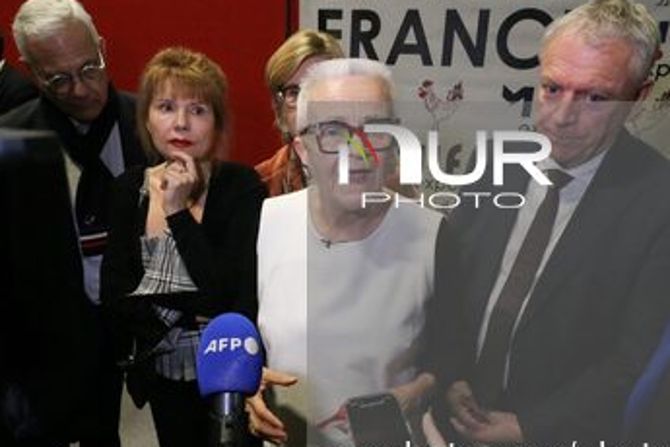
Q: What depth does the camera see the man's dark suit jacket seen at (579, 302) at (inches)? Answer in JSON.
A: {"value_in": 42}
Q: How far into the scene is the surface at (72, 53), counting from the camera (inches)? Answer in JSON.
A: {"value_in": 61}
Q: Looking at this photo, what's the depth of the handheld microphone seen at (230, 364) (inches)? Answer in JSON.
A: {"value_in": 31}
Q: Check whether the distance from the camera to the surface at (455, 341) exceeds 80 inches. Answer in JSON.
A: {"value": false}
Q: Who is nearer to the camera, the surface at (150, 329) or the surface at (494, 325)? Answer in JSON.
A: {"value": "surface at (494, 325)"}
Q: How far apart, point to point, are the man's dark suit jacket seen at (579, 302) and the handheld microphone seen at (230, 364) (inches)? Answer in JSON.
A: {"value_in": 21}
